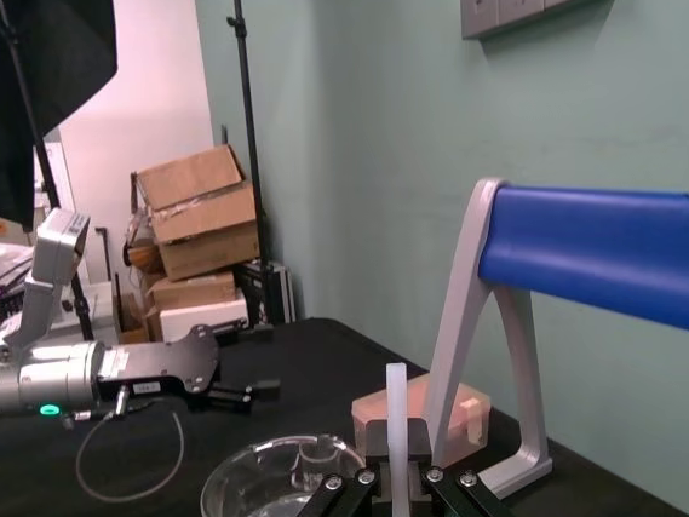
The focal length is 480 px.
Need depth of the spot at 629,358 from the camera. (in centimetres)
That's 66.9 centimetres.
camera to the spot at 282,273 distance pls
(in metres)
Approximately 1.732 metres.
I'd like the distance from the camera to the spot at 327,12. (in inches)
Looks like 51.2 inches.
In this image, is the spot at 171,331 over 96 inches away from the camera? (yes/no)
No
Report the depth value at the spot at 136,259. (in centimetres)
Roughly 211.2 centimetres.
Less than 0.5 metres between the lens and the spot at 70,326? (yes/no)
No
